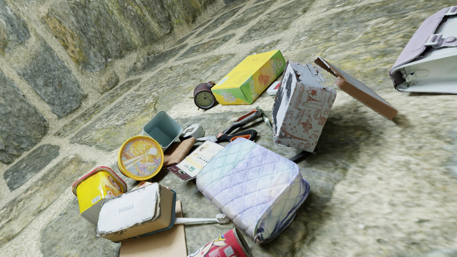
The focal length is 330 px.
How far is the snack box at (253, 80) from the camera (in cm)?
106.2
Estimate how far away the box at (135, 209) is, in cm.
68.0
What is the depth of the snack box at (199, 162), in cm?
76.9
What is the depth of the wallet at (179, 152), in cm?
93.2
